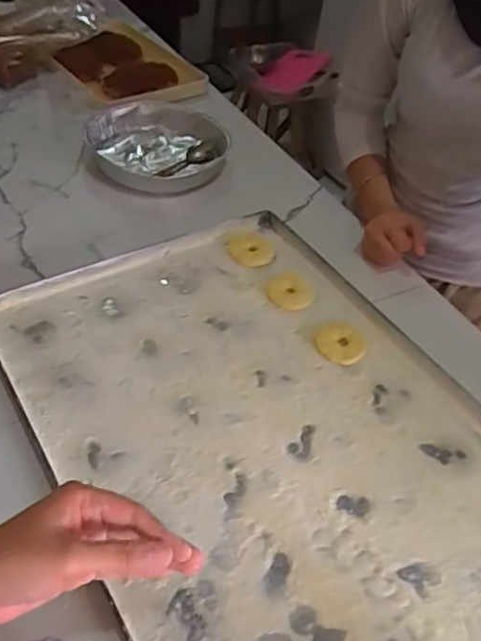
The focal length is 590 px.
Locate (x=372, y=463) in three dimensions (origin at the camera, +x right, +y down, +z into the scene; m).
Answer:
(0.129, 0.140, 0.583)

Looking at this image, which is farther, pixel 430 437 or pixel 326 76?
pixel 326 76

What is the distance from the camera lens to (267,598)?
480 mm

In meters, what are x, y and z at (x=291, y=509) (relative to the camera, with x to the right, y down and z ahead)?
(0.046, 0.171, 0.539)

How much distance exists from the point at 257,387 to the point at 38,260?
33.7 cm

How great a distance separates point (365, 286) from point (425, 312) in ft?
0.286

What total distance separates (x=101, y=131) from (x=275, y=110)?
137.8cm

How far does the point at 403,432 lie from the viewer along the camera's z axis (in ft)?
2.016

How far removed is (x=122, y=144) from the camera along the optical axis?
0.929m

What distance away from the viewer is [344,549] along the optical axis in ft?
1.691

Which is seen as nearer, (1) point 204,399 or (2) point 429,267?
(1) point 204,399

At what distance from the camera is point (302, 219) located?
0.883m

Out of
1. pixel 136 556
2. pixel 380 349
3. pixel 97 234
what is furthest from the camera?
pixel 97 234

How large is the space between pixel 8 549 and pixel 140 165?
70.8cm

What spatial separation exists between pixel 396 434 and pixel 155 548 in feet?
1.100

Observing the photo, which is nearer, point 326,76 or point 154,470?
point 154,470

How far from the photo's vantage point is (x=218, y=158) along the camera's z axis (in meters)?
0.889

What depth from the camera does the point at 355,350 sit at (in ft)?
2.221

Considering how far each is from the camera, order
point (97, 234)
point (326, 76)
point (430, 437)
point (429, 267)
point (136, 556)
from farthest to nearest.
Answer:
point (326, 76) > point (429, 267) > point (97, 234) > point (430, 437) > point (136, 556)

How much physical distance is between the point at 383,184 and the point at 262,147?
22.7 cm

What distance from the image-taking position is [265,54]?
2147 mm

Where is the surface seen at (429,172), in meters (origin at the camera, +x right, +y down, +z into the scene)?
(0.258, -0.203, 0.822)

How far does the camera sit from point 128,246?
76.4 cm
